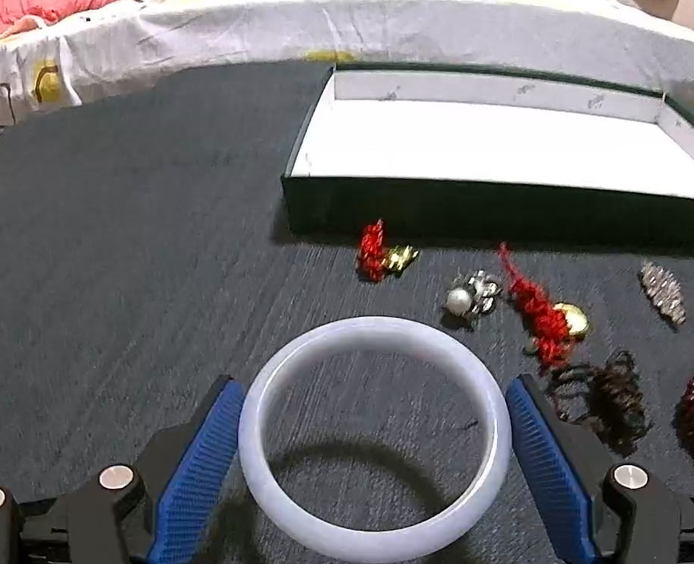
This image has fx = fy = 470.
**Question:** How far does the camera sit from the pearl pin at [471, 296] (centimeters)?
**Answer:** About 20.5 cm from the camera.

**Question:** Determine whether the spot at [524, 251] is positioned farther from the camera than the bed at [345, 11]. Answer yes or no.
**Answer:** No.

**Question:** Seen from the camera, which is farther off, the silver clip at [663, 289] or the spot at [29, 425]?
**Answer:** The silver clip at [663, 289].

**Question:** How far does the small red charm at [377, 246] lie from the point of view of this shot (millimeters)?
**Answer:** Roughly 224 mm.

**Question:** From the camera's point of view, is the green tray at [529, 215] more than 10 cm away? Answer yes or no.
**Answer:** Yes.

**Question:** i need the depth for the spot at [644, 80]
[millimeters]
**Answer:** Somewhere near 531 mm.

